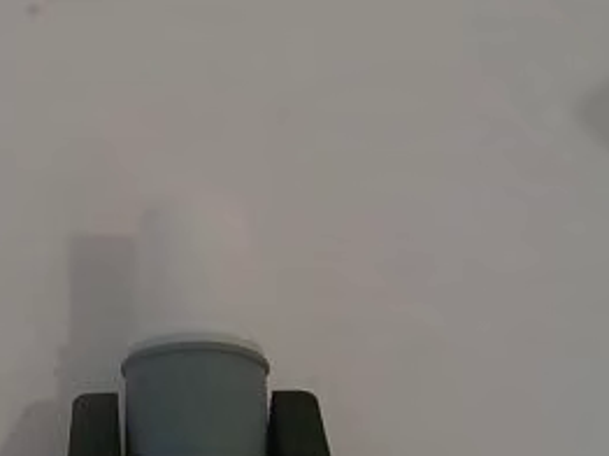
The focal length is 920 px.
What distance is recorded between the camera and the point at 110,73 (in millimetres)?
208

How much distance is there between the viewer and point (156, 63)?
21.3cm

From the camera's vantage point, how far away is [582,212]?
0.745 feet

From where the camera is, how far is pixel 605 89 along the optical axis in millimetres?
247

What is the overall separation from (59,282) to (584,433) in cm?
11.7

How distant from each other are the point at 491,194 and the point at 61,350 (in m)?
0.106

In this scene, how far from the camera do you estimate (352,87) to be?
22.5 centimetres

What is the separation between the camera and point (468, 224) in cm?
21.7

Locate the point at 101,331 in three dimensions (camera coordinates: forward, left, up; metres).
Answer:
(0.181, 0.041, -0.021)

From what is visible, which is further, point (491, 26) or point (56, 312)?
point (491, 26)

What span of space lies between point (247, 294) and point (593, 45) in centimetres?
12.0

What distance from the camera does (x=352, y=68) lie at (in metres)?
0.228

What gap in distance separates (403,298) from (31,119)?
0.294 feet

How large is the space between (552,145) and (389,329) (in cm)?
6.7

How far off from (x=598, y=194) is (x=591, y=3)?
0.192 ft

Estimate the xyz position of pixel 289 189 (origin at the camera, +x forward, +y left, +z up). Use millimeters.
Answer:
(207, 4, 8)

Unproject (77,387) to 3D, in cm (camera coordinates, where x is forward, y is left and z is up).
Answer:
(17.4, 4.4, -3.1)

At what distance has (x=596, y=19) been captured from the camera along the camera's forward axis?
0.845 ft

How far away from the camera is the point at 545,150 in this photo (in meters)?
0.233

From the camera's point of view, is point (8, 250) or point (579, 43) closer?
point (8, 250)
